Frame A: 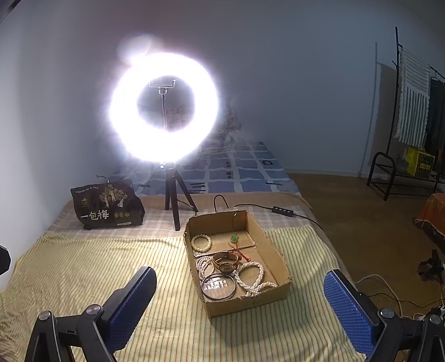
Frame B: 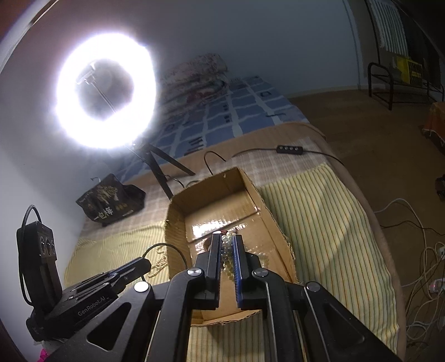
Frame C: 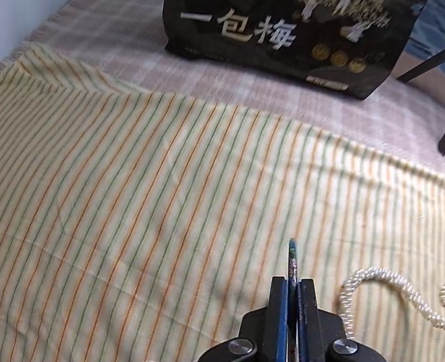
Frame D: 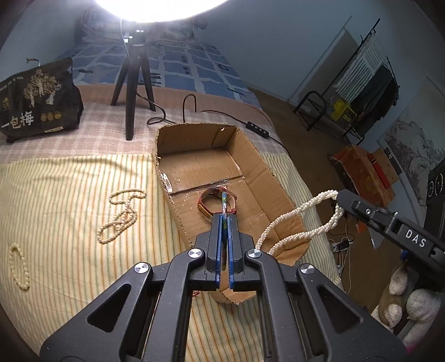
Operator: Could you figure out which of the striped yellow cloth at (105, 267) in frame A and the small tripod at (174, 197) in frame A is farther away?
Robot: The small tripod lies farther out.
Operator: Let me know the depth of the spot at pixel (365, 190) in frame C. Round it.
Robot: Somewhere near 24 centimetres.
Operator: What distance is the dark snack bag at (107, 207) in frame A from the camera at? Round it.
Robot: It's 56 centimetres away.
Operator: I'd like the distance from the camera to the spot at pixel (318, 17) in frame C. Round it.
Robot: 24 centimetres from the camera.
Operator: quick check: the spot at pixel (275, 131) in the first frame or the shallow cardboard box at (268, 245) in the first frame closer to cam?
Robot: The shallow cardboard box at (268, 245) in the first frame is nearer.
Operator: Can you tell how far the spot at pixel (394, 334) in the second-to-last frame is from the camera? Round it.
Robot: Close to 17 centimetres.
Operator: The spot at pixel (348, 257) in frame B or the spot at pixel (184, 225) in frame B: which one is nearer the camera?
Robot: That's the spot at pixel (348, 257) in frame B.
